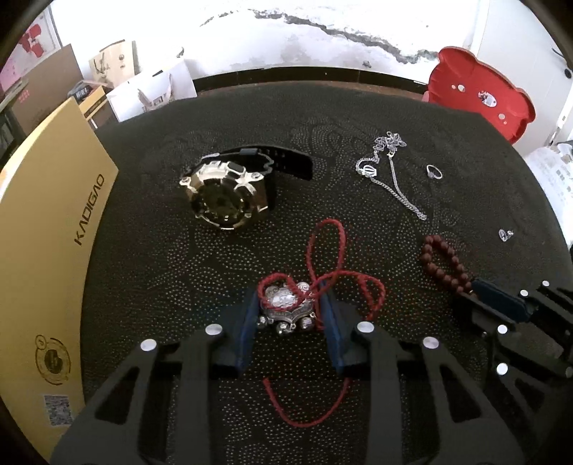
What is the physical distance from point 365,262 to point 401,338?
0.056 meters

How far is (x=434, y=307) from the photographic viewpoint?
11.8cm

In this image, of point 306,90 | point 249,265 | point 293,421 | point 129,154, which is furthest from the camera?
point 306,90

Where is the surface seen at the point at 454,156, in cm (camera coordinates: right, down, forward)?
(19.8, -9.1, 19.1)

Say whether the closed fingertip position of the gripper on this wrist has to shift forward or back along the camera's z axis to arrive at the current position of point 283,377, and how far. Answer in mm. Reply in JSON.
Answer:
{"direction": "back", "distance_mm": 27}

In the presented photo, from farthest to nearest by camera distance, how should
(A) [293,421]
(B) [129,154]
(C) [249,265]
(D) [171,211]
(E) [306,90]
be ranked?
(E) [306,90] → (B) [129,154] → (D) [171,211] → (C) [249,265] → (A) [293,421]

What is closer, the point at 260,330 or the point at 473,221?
the point at 260,330

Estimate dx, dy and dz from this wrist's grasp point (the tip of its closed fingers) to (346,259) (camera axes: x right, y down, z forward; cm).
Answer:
(3.9, -1.7, 0.6)

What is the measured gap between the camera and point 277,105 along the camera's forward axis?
228 mm

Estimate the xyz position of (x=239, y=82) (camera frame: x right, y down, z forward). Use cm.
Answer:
(-30.4, -97.2, 115.7)

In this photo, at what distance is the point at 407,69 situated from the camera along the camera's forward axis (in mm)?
1038

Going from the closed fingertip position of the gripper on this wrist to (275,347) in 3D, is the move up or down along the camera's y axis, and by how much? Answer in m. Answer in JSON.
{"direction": "down", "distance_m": 0.030}

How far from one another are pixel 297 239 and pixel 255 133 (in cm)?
12.3

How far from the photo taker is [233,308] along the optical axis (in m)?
0.094

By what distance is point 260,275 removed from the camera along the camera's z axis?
5.26 inches

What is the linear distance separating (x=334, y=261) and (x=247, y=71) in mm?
1436

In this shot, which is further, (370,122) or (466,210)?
(370,122)

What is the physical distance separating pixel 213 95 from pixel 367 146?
0.223m

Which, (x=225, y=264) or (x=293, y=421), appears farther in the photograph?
(x=225, y=264)

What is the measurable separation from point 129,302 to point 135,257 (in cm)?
3.5

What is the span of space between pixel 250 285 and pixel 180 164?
13.5 cm

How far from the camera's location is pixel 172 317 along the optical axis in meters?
0.119

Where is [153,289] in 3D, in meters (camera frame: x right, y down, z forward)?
(-0.092, 0.039, 0.128)

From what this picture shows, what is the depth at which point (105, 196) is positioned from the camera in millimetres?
162

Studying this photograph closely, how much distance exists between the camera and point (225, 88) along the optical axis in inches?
45.88

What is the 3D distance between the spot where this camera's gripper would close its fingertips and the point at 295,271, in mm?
13

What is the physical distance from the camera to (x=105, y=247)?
0.143 m
